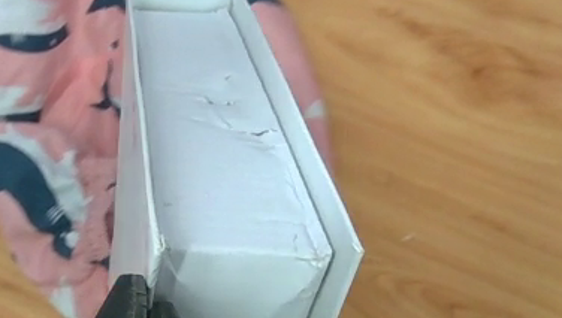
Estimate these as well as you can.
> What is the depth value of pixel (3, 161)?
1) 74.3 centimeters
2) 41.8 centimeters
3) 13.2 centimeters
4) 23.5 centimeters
2)
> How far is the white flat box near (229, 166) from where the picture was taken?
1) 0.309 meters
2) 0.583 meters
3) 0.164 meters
3)
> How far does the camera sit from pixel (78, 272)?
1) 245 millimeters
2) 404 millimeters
2)
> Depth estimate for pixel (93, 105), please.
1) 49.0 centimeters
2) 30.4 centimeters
1)
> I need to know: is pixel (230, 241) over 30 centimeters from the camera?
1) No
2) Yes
1)
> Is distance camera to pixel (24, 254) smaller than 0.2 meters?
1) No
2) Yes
1)
